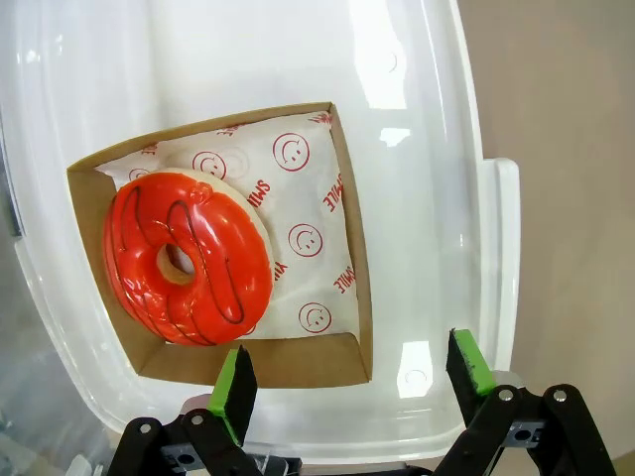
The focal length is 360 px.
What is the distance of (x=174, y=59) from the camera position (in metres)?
0.158

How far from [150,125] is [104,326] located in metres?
0.149

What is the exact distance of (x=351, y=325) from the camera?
0.618ft

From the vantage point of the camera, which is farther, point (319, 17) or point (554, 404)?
point (319, 17)

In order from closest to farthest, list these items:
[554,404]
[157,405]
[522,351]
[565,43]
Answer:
[554,404] < [565,43] < [522,351] < [157,405]

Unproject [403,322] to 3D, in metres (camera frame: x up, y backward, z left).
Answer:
(-0.043, -0.184, -0.046)

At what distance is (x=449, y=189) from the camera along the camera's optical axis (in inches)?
6.21

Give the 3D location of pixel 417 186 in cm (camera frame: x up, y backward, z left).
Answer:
(2.6, -16.2, -4.7)

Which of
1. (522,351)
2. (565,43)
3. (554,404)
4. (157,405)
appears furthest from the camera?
(157,405)

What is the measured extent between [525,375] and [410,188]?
0.486 feet

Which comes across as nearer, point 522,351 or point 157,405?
point 522,351

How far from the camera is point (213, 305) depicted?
15.9cm

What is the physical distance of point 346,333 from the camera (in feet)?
0.627

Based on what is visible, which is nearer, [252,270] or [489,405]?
[489,405]

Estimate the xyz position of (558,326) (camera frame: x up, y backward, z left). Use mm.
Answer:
(-52, -182, -148)

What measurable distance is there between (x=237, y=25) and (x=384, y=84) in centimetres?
7.6

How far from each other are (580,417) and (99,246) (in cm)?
22.1

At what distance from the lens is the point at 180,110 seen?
0.544 ft

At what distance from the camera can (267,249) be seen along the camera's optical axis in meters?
0.163

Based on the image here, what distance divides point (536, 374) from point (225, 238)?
8.18 inches

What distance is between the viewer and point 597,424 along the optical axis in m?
0.205

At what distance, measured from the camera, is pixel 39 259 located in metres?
0.208

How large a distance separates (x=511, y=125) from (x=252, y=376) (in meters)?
0.165
